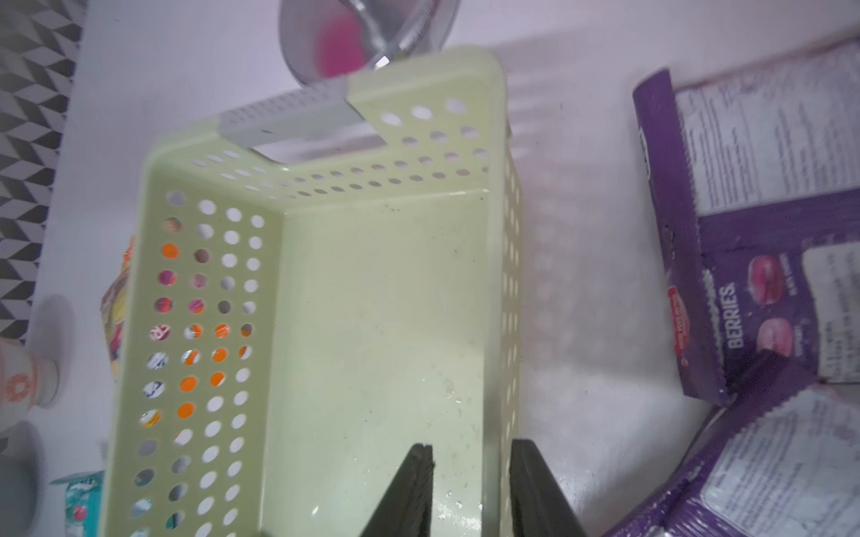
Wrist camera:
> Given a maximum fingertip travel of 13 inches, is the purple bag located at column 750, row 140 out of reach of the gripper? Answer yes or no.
No.
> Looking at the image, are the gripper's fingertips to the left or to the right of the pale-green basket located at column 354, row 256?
right
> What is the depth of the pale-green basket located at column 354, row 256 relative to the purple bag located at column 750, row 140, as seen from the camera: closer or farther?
farther
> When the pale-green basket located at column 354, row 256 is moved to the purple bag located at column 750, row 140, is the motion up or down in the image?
up
